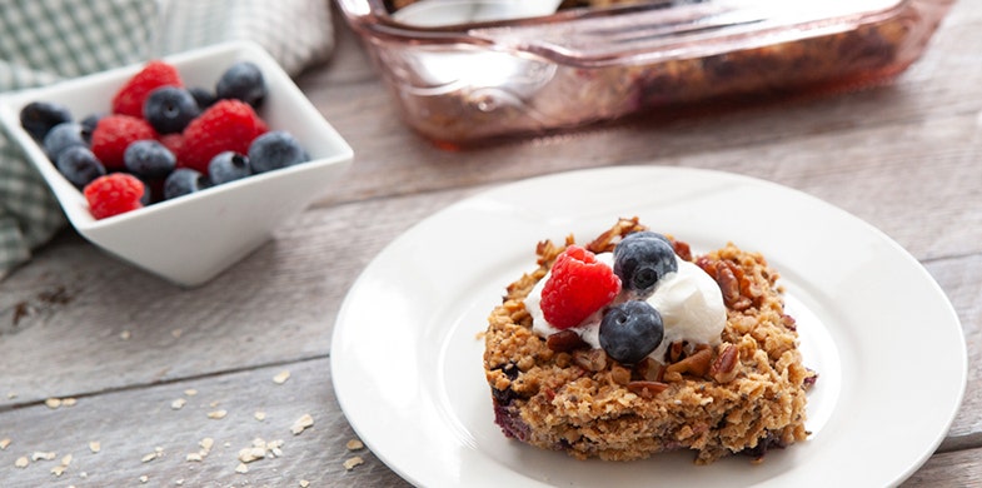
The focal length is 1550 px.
Input: I'd like the distance from the camera to the blueberry seen at (631, 330).
Output: Approximately 33.8 cm.
Input: Work out whether the whipped cream dollop seen at (668, 298) or the raspberry seen at (219, 133) is the more distant one.
Output: The raspberry is more distant.
Input: Compute the depth of the spot at pixel (578, 48) in camera coordinates.
Output: That's 45.3 cm.
